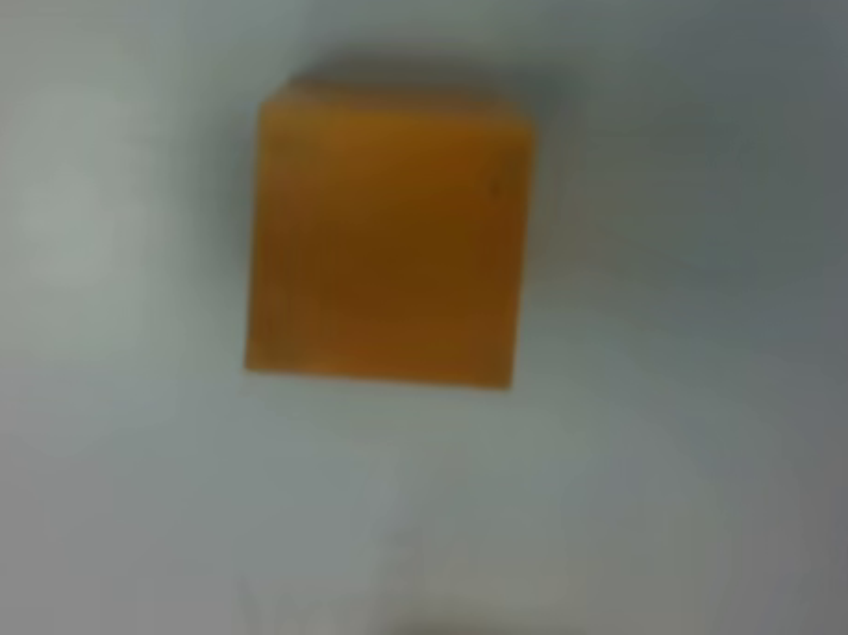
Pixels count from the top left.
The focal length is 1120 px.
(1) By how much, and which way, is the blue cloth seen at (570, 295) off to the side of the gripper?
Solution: I don't see the blue cloth anywhere in the frame.
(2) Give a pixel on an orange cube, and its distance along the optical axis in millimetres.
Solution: (387, 236), 166 millimetres
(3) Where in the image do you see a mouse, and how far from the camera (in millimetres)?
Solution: I don't see any mouse in this image.
